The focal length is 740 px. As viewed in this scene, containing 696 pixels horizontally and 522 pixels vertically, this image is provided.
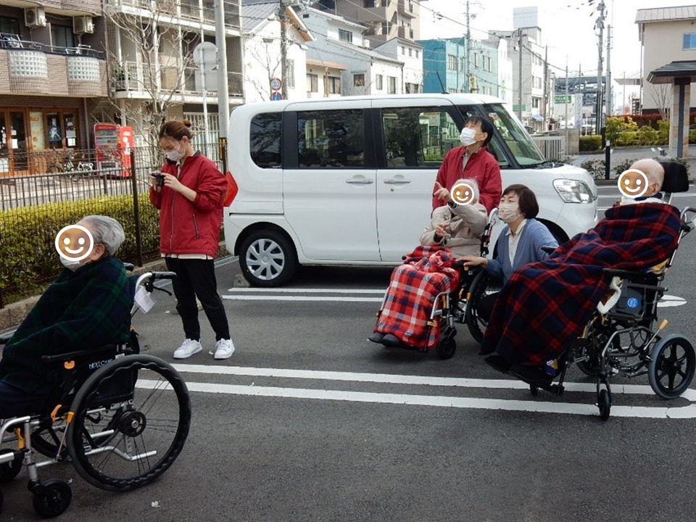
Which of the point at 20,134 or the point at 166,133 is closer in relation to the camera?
the point at 166,133

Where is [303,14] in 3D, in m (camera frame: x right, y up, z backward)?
(-2.84, 15.75, -47.22)

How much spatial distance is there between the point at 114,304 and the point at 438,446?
6.14ft

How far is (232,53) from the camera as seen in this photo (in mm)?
36156

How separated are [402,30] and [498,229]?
68264 mm

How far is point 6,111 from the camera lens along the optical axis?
83.9 feet

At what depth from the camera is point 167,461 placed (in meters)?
3.73

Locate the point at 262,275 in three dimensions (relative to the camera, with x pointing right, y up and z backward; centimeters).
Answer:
(-99, -17, -852)

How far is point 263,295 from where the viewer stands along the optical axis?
8.11 m

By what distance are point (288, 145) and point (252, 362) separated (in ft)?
10.7

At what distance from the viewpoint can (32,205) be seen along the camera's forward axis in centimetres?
763

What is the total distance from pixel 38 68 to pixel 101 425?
24363 mm

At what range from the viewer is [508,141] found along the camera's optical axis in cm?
783

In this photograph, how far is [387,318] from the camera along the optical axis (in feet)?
17.9

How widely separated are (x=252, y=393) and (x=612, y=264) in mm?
2454

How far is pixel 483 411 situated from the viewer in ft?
14.9

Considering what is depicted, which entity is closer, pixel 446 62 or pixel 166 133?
pixel 166 133

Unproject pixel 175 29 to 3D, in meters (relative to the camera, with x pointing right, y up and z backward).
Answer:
(-6.99, 9.41, -30.06)

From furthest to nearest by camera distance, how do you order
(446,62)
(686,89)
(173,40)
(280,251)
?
(446,62)
(173,40)
(686,89)
(280,251)

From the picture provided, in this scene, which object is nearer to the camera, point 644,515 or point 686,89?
point 644,515

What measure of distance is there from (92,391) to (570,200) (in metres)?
5.59

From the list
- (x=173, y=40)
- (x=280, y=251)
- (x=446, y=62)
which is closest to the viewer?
(x=280, y=251)

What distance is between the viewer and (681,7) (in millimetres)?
48875
